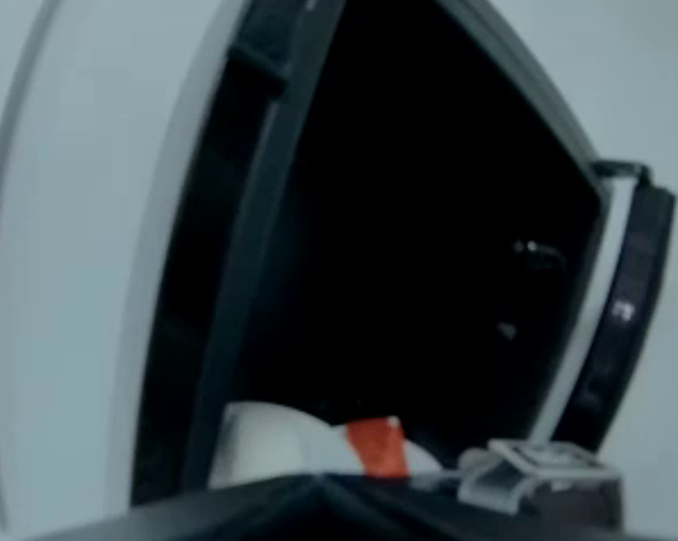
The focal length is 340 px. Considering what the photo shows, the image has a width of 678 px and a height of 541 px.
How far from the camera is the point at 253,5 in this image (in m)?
0.10

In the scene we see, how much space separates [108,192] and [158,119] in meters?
0.12

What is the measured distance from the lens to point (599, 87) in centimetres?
64.3

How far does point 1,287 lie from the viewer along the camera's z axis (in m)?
0.33

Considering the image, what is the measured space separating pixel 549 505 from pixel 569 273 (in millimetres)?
230

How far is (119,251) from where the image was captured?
0.40 m

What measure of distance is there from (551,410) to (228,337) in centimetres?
34.1

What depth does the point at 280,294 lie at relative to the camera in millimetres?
468

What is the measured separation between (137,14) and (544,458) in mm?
631

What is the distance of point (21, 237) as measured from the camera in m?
0.34

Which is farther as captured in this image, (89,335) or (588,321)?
(89,335)

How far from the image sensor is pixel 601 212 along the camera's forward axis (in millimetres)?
298

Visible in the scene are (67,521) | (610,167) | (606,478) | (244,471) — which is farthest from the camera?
(67,521)

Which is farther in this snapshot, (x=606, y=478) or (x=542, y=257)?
(x=542, y=257)

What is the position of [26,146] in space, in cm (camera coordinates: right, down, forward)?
(-38.4, -16.5, 32.4)

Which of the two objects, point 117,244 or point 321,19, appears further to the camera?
point 117,244

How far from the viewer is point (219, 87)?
0.10m

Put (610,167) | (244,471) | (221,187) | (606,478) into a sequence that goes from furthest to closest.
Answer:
(610,167) → (244,471) → (606,478) → (221,187)

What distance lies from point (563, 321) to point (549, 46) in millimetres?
835

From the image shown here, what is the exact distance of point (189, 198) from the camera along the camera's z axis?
0.10 metres

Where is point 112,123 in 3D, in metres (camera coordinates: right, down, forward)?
(-0.285, -0.195, 0.374)

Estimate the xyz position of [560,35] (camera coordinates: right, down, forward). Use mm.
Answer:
(571, -613, 722)

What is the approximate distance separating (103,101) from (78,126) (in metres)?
0.04
